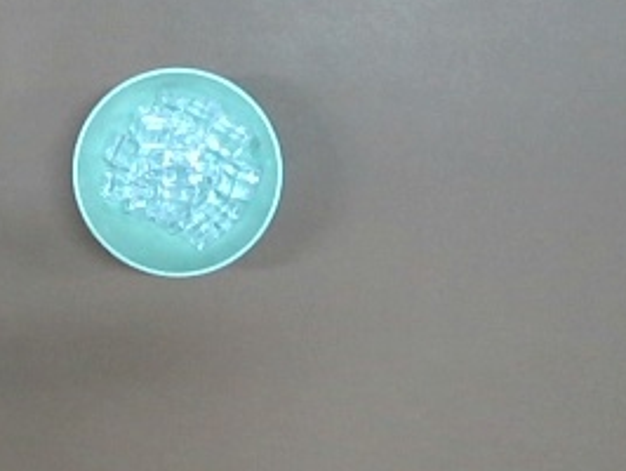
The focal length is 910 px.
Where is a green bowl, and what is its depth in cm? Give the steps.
Pixel: (149, 248)
Endpoints: (74, 173), (281, 173)
Span in pixels = 281 − 74 = 207 px
Real span ≈ 13.5 cm
Depth = focal length × real span ÷ span in pixels = 910 × 13.5 ÷ 207 = 59.3 cm
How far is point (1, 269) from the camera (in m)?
0.645
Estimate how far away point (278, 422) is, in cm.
65.4
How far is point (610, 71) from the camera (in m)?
0.623
